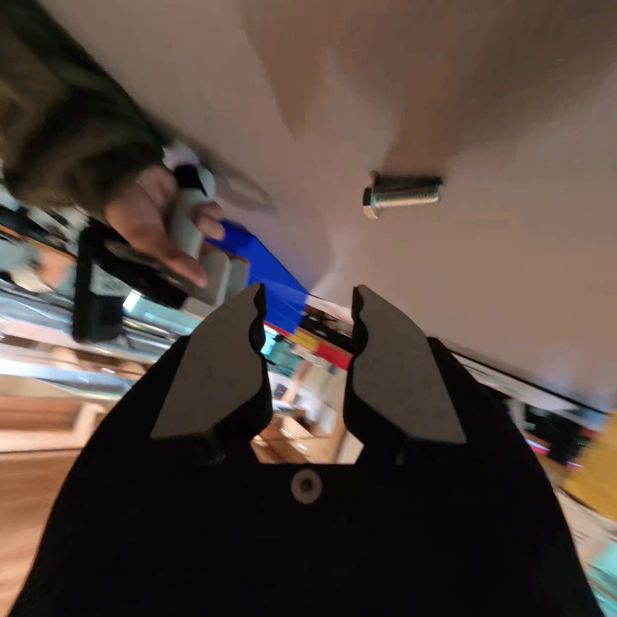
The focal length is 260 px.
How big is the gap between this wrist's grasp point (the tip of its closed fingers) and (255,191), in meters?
0.14

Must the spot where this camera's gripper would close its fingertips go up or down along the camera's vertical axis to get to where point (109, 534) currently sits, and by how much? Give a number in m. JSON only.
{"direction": "down", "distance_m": 0.048}

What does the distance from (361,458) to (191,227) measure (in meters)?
0.24

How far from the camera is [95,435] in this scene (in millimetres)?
61

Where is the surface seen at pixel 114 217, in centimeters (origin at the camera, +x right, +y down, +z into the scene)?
(-15.1, -7.1, 20.2)

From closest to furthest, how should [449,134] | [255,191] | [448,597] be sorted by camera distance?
1. [448,597]
2. [449,134]
3. [255,191]

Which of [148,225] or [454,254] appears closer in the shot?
[454,254]

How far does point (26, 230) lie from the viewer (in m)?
2.05

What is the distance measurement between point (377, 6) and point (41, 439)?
4512 millimetres

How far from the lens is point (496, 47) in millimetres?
71

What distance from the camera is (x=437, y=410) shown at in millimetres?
67

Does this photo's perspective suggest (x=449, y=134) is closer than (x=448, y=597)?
No

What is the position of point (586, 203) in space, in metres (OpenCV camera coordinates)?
(0.105, -0.039, 0.098)

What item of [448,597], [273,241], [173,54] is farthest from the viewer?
[273,241]

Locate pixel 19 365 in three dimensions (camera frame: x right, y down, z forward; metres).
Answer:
(-3.187, 0.625, 2.854)

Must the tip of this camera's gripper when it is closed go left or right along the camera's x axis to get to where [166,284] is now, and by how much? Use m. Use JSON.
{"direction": "left", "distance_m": 0.117}

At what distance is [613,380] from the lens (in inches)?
8.78

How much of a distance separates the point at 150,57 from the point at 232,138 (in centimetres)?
5.5

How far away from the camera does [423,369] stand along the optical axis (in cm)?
7.9

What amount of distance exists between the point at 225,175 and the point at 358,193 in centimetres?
14.2

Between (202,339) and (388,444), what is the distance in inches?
2.62

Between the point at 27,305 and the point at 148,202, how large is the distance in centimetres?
622.8

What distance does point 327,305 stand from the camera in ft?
2.07

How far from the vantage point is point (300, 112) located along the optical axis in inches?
5.01

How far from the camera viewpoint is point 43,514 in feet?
8.24

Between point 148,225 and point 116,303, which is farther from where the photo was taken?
point 116,303

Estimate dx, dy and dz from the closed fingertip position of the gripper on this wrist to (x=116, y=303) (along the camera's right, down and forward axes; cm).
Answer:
(-19.6, 0.6, 12.2)
